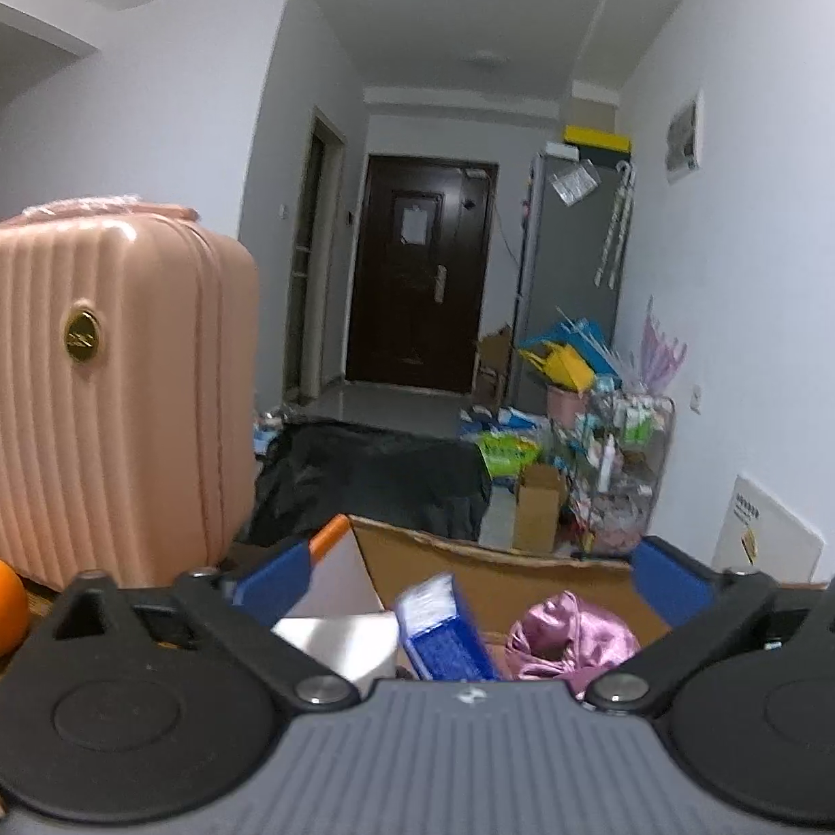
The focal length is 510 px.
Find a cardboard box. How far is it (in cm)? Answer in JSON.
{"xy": [531, 574], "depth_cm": 27.9}
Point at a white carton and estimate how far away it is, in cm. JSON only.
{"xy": [340, 632], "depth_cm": 14.4}
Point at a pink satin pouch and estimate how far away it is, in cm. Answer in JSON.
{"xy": [572, 636], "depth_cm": 23.9}
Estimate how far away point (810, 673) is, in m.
0.05
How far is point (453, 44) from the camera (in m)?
2.80
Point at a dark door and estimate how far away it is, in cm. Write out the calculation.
Pixel: (419, 274)
Edges: (355, 265), (484, 280)
Apparent span = √((484 - 355)² + (280 - 265)²) = 130 px
Physical span ≈ 114.5 cm
Distance from the camera = focal length × physical span / apparent span = 510 × 114.5 / 130 = 449.2 cm
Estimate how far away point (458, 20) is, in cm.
244.2
